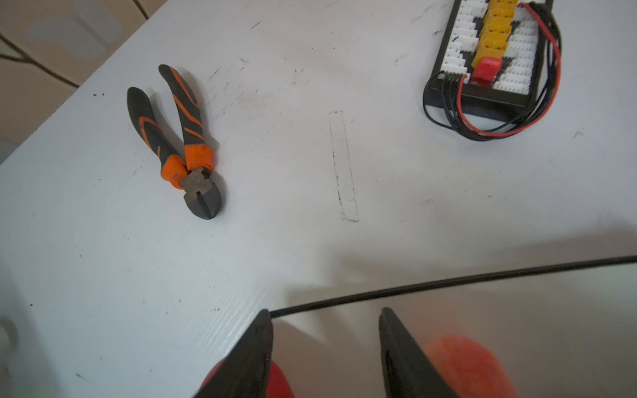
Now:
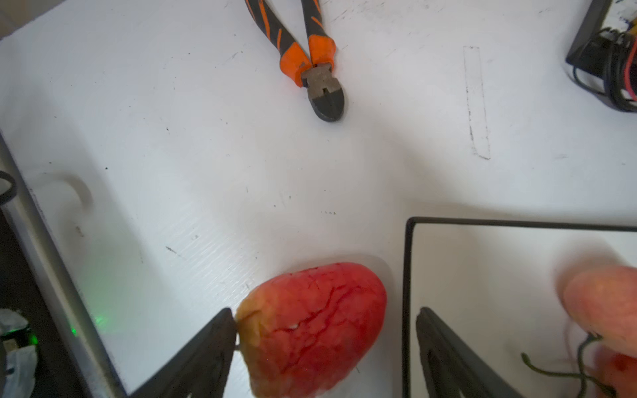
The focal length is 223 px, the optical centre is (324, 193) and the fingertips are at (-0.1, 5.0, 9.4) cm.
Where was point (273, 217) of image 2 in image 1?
[165, 324]
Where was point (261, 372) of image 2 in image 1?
out of view
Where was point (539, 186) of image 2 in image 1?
[409, 239]
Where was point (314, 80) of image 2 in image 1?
[189, 186]
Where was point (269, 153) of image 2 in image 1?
[160, 261]
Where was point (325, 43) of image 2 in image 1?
[196, 150]
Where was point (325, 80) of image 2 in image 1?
[198, 183]
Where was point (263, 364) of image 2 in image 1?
out of view
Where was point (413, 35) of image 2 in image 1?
[284, 114]
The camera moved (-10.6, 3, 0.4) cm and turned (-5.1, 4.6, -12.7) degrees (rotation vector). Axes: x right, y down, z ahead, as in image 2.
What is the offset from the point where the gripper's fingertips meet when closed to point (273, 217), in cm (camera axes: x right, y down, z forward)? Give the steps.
Same point in image 1: (165, 324)
Lens distortion: small
With the camera's turn undone = (165, 324) rotated by (5.1, -4.6, 12.7) degrees = (120, 266)
Disparity in x = 120 - 273 = -153 px
Pixels from centre = 120 - 324 = -204 px
Depth = (focal length * move right - pixels from centre * move ahead) / disparity = (223 * (-10.6) - (-204) * 0.4) / (-153) = (-2363.8 - (-81.6)) / (-153) = -2282.2 / (-153) = 14.9 cm
Right of the camera = (x - centre x) * depth / focal length = (273 - 324) * 14.9 / 223 = -3.4 cm
Down from the camera = (y - centre y) * depth / focal length = (217 - 193) * 14.9 / 223 = 1.6 cm
From the fingertips = (right, down, depth) - fingertips = (-3.4, 1.6, 14.9) - (-0.1, 5.0, 9.4) = (-3.3, -3.4, 5.5) cm
Between the fingers? no
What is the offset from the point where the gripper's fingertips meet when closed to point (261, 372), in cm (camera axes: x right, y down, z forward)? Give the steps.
Same point in image 1: out of view, so can't triangulate
Estimated depth: about 8.6 cm
Right of the camera: about -2.4 cm
Down from the camera: about 6.5 cm
From the fingertips = (right, down, depth) - fingertips = (-2.4, 6.5, 8.6) - (-0.1, 5.0, 9.4) = (-2.3, 1.5, -0.8) cm
Between the fingers? maybe
